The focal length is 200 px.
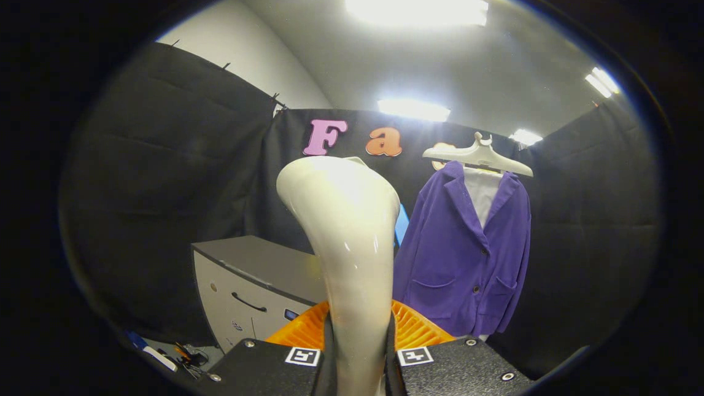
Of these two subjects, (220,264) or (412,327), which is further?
(220,264)

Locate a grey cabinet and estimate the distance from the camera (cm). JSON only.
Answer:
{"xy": [256, 284], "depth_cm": 41.0}

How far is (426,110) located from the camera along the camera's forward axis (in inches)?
114.09

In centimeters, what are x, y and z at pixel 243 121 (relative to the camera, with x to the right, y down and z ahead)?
(-73.1, -60.5, 113.5)

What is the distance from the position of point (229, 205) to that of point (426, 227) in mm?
1112

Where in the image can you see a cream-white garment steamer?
(344,241)

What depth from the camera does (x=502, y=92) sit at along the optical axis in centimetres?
179.5

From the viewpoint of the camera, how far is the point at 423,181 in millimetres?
1143

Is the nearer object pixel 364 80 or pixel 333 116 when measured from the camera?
pixel 333 116

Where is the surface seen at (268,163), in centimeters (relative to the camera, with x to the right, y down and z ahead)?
(-55.5, -26.9, 124.6)

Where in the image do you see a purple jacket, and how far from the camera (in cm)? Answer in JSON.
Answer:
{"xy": [464, 253], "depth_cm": 47.5}

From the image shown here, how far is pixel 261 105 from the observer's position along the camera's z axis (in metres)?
1.269

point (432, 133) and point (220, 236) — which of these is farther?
point (432, 133)

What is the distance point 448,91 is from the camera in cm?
235.2

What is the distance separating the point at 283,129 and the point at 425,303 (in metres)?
1.429

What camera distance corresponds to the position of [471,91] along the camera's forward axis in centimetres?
211.5

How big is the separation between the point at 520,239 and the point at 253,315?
81.9 centimetres

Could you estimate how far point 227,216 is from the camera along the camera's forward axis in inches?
41.83

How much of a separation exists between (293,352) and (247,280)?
0.462m

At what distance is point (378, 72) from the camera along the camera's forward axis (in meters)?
2.392

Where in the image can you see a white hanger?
(480,155)
